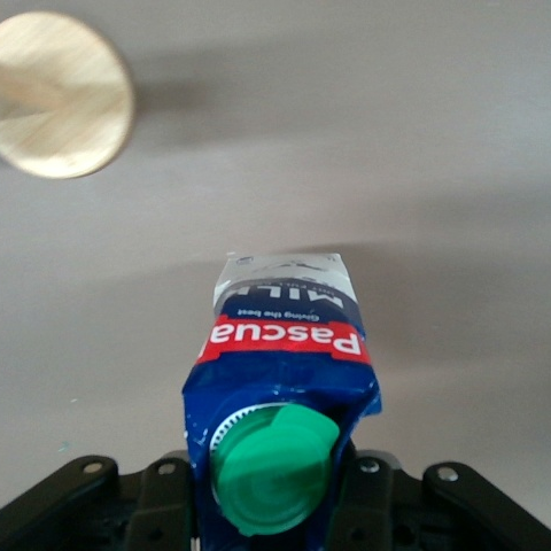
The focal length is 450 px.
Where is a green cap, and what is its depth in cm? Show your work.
Position in the image: (273, 473)
Edge pixels: (210, 470), (331, 470)
Span in the image = 331 - 210 = 121 px
Actual span ≈ 3.1 cm
Distance = focal length * actual span / span in the image = 450 * 3.1 / 121 = 11.5 cm
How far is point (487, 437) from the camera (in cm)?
43.4
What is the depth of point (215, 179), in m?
0.38
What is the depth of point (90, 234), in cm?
38.7
